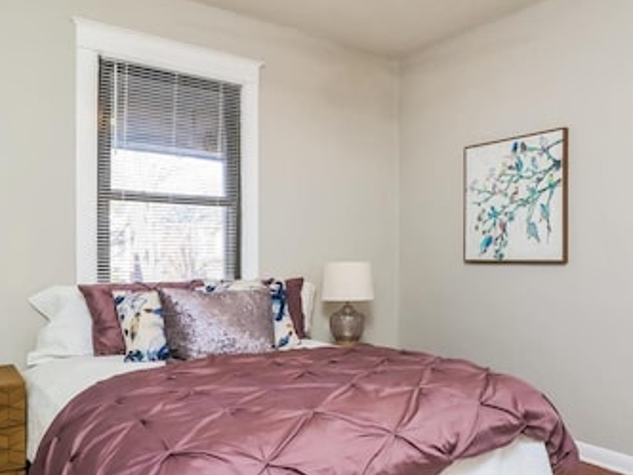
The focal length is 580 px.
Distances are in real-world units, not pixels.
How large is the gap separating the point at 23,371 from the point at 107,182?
1.11m

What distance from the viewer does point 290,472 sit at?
1632 millimetres

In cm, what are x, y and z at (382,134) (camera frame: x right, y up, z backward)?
(54, 81, -463)

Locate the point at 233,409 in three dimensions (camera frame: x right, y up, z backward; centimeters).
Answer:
(-26, -56, -194)

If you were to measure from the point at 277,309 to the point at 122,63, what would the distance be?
170 centimetres

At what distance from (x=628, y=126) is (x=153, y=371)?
2.69m

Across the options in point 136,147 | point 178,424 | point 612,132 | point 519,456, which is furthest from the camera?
point 136,147

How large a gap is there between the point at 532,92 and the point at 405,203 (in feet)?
4.56

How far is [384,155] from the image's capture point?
463cm

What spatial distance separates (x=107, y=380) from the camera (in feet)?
7.98

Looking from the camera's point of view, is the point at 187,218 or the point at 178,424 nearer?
the point at 178,424

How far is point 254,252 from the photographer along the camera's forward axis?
3998 millimetres

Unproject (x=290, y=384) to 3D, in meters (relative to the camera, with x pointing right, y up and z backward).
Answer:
(-0.09, -0.56, -2.22)

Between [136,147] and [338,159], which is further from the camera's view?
[338,159]

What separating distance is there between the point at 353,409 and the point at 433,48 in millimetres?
3228

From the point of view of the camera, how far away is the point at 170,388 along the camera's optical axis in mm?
2209

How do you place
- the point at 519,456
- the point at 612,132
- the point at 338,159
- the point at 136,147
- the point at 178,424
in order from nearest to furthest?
the point at 178,424 < the point at 519,456 < the point at 612,132 < the point at 136,147 < the point at 338,159

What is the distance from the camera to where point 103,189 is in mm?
3581

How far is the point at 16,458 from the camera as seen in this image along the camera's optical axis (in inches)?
109

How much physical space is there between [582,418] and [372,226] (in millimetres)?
2091

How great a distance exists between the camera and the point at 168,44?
3.75 metres

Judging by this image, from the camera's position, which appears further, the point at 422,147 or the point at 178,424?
the point at 422,147

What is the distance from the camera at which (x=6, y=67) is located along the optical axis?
3.32m
